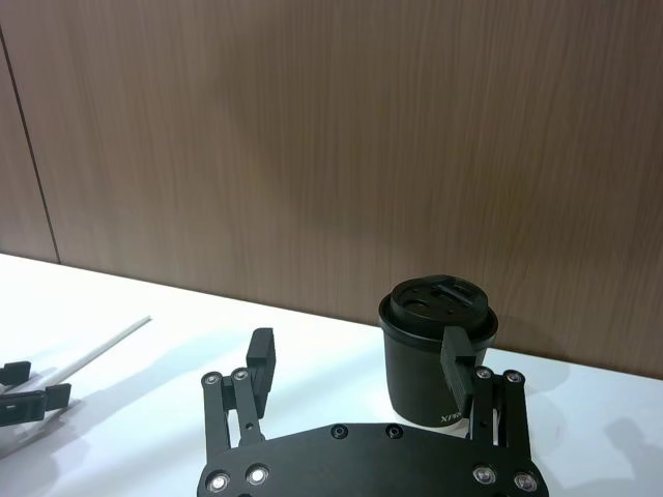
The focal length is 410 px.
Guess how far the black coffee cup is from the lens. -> Around 29 centimeters.
